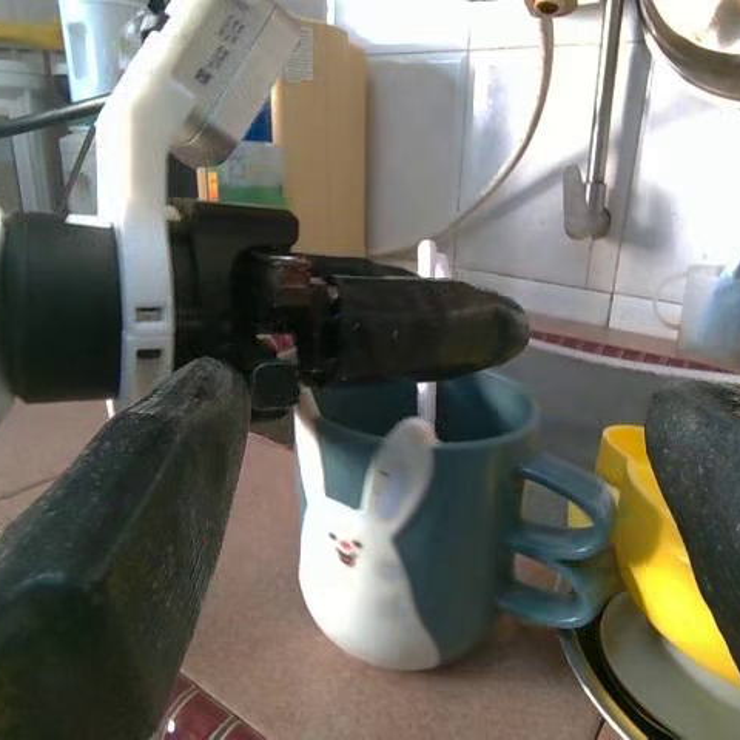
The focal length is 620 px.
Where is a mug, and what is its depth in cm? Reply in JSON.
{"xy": [415, 532], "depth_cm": 18.1}
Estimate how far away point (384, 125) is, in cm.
74.9
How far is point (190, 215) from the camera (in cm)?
14.7
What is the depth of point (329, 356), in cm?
15.8
